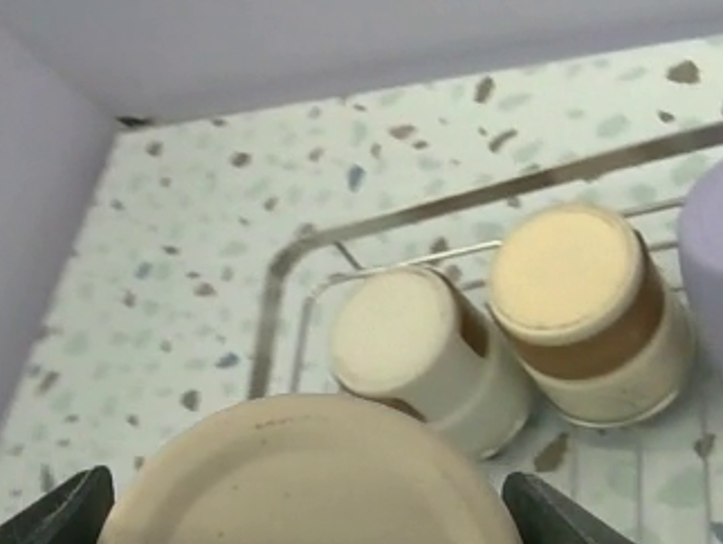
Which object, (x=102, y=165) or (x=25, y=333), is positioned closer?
(x=25, y=333)

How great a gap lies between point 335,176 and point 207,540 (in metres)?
0.54

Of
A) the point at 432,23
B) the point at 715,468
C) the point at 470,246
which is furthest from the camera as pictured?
the point at 432,23

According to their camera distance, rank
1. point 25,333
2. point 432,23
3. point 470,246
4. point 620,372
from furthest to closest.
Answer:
1. point 25,333
2. point 432,23
3. point 470,246
4. point 620,372

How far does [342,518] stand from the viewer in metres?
0.11

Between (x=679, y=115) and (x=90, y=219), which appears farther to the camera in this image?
(x=90, y=219)

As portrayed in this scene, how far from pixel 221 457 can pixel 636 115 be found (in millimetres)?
456

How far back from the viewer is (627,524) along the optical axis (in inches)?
16.15

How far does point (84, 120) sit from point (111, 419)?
1.061 feet

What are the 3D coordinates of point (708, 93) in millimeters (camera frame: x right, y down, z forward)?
(188, -96, 505)

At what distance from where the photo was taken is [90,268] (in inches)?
29.67

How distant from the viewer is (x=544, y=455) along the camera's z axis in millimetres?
451

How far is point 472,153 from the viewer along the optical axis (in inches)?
22.77

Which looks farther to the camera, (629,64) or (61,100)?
(61,100)

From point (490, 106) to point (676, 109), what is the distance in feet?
0.40

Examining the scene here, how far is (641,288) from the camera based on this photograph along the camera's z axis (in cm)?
35.5

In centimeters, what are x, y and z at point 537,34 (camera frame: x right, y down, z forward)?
(11.0, -14.7, 58.3)

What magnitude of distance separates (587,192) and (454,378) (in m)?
0.18

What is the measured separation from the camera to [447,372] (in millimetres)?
386

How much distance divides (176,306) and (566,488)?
0.34 metres

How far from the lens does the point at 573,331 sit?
351mm

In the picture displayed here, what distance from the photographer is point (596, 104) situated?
544mm

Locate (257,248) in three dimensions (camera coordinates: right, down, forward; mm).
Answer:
(-76, -16, 648)
